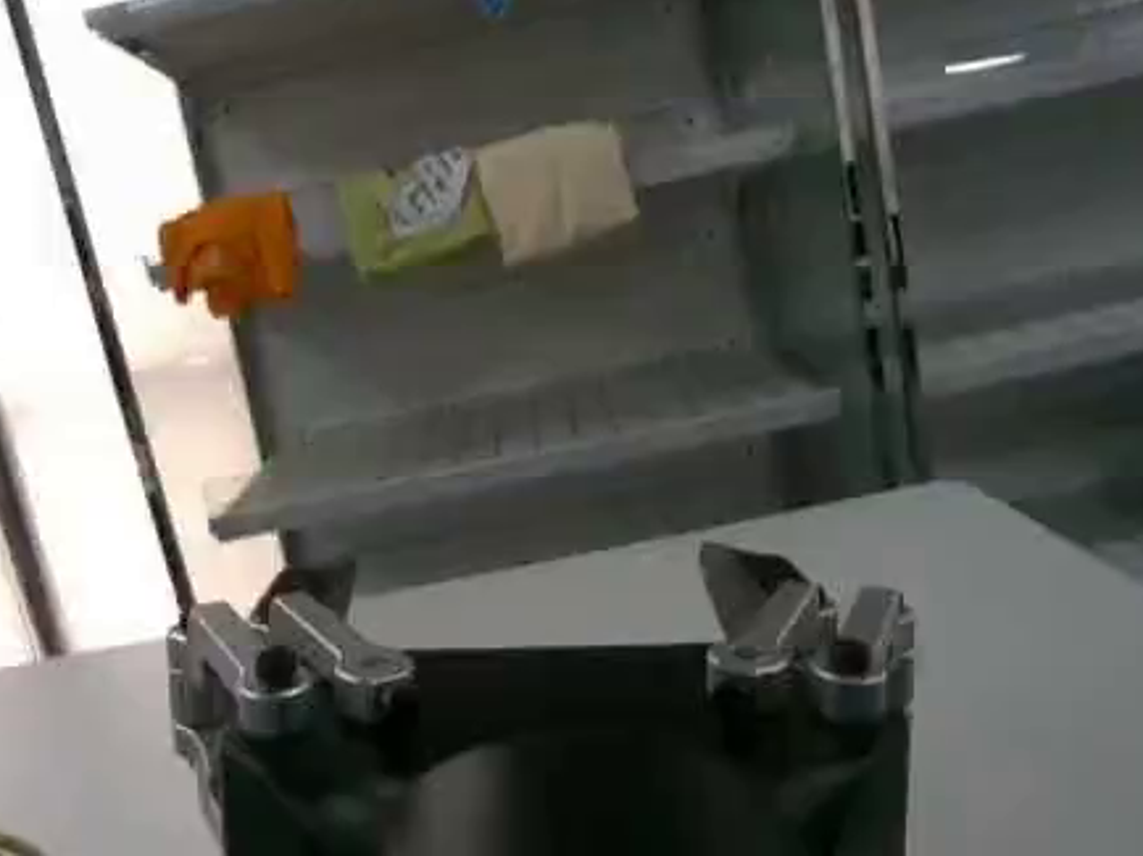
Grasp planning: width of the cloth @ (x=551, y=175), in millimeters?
approximately 184 millimeters
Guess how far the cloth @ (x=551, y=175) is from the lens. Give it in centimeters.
approximately 115.5 centimeters
